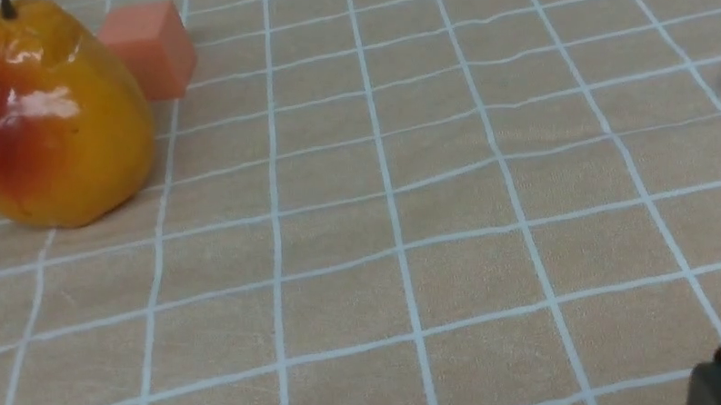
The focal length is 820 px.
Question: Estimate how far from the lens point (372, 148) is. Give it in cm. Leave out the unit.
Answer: 36.6

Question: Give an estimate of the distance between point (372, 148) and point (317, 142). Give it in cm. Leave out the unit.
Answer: 2.8

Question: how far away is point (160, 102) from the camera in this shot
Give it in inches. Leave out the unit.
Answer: 17.1

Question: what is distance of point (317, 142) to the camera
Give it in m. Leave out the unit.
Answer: 0.379

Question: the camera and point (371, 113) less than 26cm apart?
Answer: no

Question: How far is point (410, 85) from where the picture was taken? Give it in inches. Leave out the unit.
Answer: 15.7

